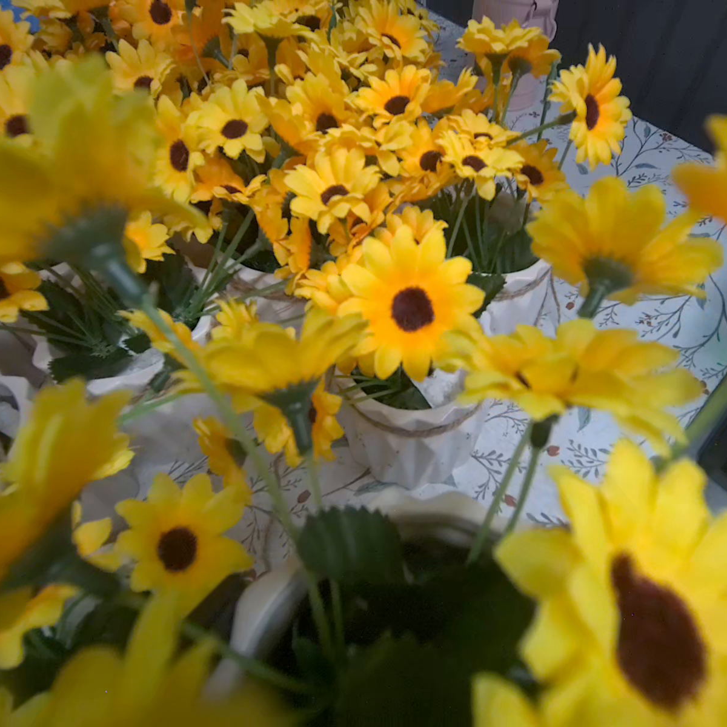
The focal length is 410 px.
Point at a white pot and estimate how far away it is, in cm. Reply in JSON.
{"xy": [514, 309], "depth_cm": 25.1}
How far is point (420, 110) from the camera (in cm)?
17.6
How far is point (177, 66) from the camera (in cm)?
20.2
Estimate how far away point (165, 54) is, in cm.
20.7
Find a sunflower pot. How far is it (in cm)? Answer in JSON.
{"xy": [413, 445], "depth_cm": 21.1}
